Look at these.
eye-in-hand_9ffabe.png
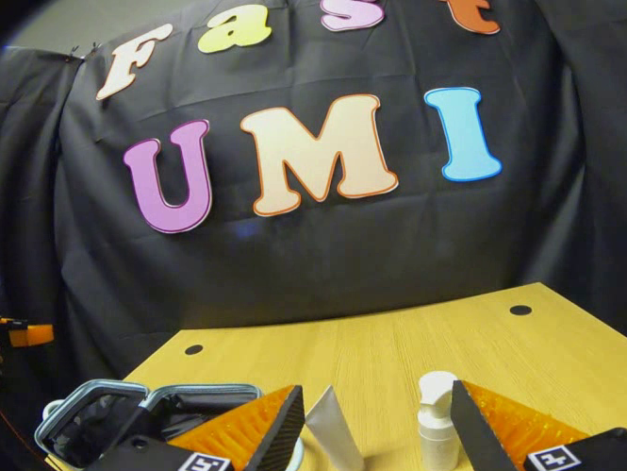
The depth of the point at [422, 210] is 71.2 cm.
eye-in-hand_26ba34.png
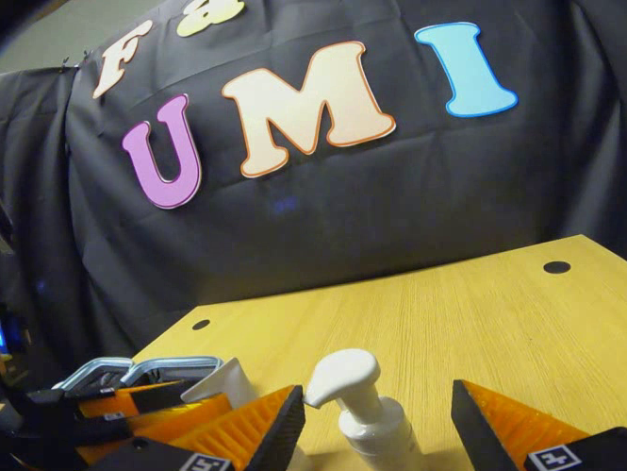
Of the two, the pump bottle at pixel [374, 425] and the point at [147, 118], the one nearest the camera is the pump bottle at pixel [374, 425].
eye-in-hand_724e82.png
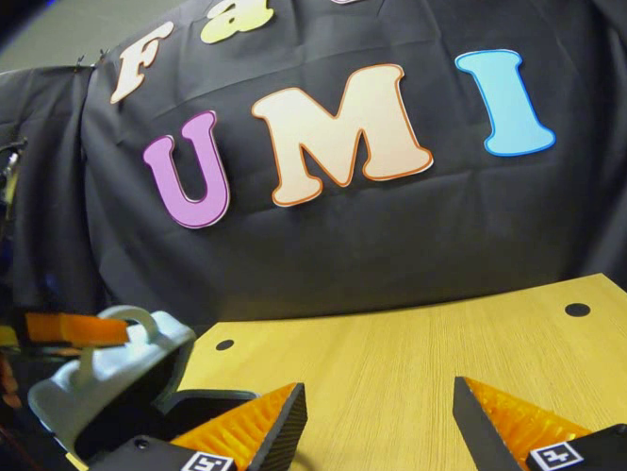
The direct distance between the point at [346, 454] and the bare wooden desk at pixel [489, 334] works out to 36.2 cm.
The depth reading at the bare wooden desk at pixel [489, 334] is 47.0 cm.
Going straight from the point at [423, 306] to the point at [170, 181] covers 76.7 cm.
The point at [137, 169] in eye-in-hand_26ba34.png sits 77.8 cm from the camera.
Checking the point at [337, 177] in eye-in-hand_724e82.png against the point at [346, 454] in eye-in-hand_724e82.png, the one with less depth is the point at [346, 454] in eye-in-hand_724e82.png.
